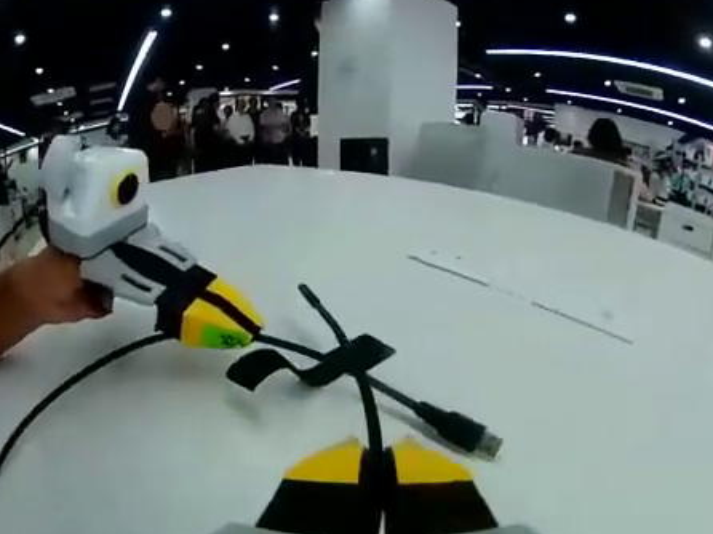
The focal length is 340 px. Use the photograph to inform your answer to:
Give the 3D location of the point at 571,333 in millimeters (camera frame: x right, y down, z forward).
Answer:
(199, 61, 261)

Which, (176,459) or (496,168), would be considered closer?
(176,459)

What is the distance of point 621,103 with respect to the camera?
13.811 feet

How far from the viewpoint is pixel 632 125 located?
13.949 feet

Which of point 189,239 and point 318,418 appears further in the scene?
point 189,239

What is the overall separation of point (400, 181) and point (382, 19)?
7.354 feet

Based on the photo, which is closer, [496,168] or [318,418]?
[318,418]

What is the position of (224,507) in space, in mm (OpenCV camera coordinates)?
(-67, 116, 124)

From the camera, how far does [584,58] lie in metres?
3.442

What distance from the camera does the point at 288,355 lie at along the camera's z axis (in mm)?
244

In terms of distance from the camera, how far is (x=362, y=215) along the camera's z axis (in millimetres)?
652

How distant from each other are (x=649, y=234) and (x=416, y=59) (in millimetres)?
2387

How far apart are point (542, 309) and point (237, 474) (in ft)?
1.008

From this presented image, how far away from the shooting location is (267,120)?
5.268 m

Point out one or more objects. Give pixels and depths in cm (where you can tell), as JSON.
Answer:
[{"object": "plug", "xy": [477, 435], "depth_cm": 15.3}, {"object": "white pillar", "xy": [382, 75], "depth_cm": 256.6}, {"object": "strip", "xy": [368, 352], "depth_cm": 24.4}, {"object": "cable", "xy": [368, 411]}, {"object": "strap", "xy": [328, 362], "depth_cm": 23.3}]

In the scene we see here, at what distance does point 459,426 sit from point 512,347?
115 millimetres

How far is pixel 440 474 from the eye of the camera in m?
0.076

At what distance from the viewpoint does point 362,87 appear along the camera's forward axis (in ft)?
9.043
